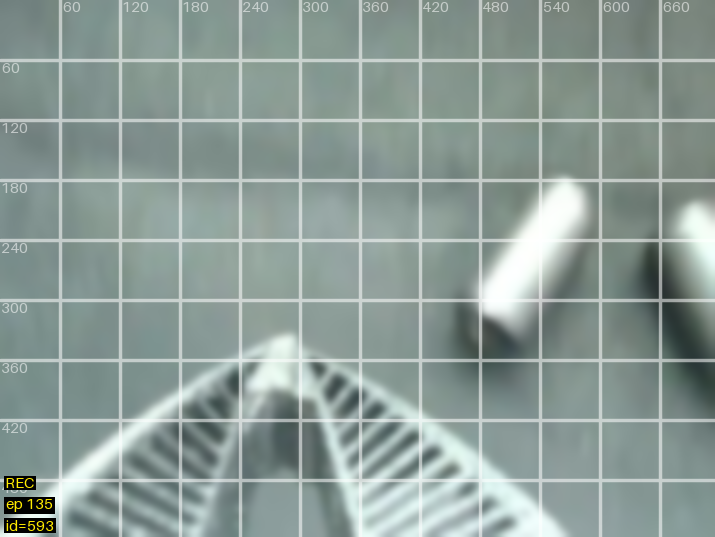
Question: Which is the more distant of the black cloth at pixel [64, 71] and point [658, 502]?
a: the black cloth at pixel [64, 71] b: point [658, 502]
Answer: a

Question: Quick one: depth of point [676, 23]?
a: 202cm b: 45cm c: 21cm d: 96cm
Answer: c

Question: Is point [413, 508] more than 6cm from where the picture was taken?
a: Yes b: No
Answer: a

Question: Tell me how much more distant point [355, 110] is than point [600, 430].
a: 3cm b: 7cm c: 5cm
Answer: a

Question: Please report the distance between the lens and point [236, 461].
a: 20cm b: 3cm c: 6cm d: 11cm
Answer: d

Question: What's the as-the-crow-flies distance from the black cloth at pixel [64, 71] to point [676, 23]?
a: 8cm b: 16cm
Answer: b

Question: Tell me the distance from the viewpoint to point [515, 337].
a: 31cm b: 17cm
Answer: b

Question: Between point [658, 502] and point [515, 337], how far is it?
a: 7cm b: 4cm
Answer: b

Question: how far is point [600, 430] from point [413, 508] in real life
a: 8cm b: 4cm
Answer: a

